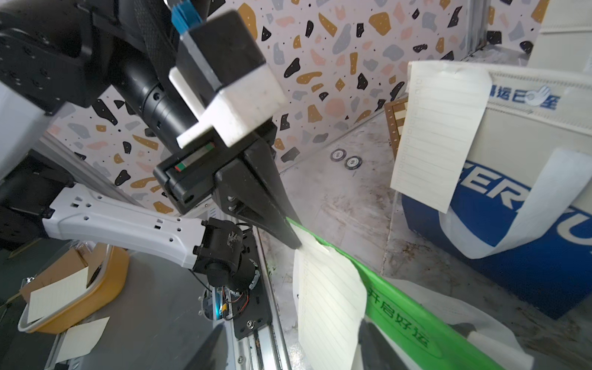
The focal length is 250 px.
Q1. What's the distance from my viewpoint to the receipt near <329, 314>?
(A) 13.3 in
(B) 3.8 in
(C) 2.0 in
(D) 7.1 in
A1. (D)

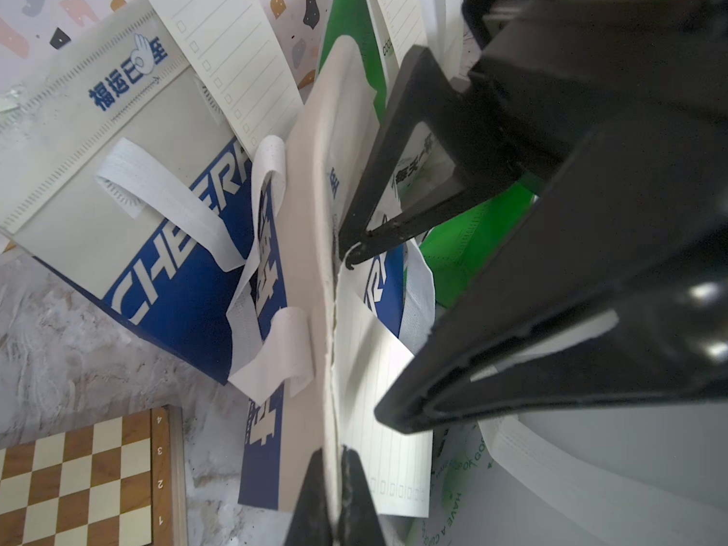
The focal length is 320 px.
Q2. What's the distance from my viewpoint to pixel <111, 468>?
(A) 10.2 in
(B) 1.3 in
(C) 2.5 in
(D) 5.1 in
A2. (A)

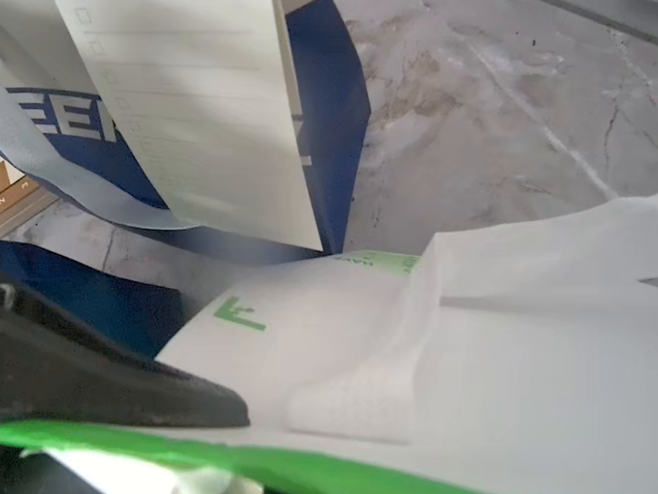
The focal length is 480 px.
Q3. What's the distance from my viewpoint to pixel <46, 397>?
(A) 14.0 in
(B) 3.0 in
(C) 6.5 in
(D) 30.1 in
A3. (B)

